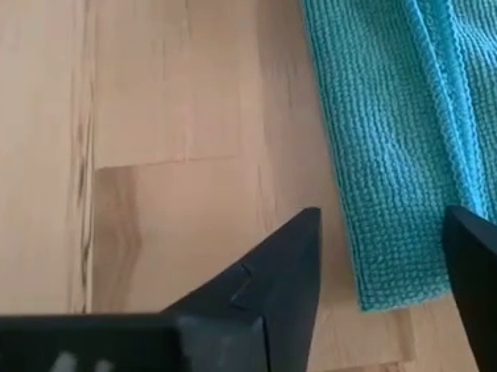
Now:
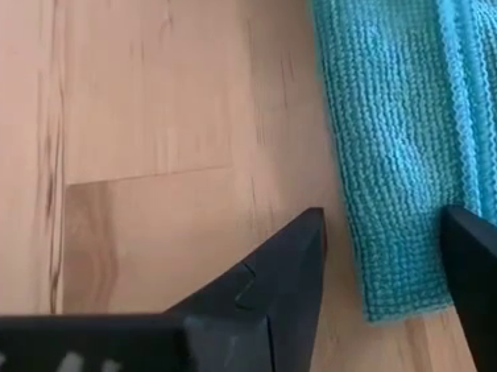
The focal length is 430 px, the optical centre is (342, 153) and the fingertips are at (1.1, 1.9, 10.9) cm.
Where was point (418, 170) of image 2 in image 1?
[408, 171]
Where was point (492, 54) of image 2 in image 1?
[474, 75]
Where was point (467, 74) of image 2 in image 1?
[451, 90]
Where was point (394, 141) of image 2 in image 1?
[384, 146]
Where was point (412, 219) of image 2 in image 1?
[398, 217]
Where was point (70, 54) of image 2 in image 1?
[99, 54]
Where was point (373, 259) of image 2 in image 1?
[363, 255]
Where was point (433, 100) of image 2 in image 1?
[418, 109]
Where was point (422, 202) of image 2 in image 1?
[410, 200]
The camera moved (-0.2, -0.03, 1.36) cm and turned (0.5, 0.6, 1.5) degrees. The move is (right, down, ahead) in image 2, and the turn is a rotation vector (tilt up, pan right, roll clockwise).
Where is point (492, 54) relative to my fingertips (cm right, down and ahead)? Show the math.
In image 1: (474, 75)
Lens distortion: small
With the camera's turn undone = (474, 75) rotated by (-0.5, -0.6, -1.5) degrees = (467, 76)
Disparity in x = 467 − 492 = -25 px
Pixels from centre = 467 − 342 = 125 px
Depth = (focal length × move right − pixels from centre × move ahead) / disparity = (430 × (-0.2) − 125 × 1.36) / (-25) = (-86 − 170) / (-25) = -256 / (-25) = 10.2 cm
Right of the camera = (x − centre x) × depth / focal length = (492 − 342) × 10.2 / 430 = 3.6 cm
Down from the camera = (y − centre y) × depth / focal length = (54 − 153) × 10.2 / 430 = -2.3 cm
From the fingertips = (right, down, depth) − fingertips = (3.6, -2.3, 10.2) − (1.1, 1.9, 10.9) = (2.5, -4.2, -0.7) cm
Between the fingers? no
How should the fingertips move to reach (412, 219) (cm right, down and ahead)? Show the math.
In image 1: (398, 217)
Lens distortion: small
With the camera's turn undone = (398, 217) rotated by (-0.5, -0.6, -1.5) degrees = (395, 219)
Disparity in x = 395 − 412 = -17 px
Pixels from centre = 395 − 342 = 53 px
Depth = (focal length × move right − pixels from centre × move ahead) / disparity = (430 × (-0.2) − 53 × 1.36) / (-17) = (-86 − 72.08) / (-17) = -158.08 / (-17) = 9.3 cm
Right of the camera = (x − centre x) × depth / focal length = (412 − 342) × 9.3 / 430 = 1.5 cm
Down from the camera = (y − centre y) × depth / focal length = (219 − 153) × 9.3 / 430 = 1.4 cm
From the fingertips = (right, down, depth) − fingertips = (1.5, 1.4, 9.3) − (1.1, 1.9, 10.9) = (0.4, -0.5, -1.6) cm
Between the fingers? yes
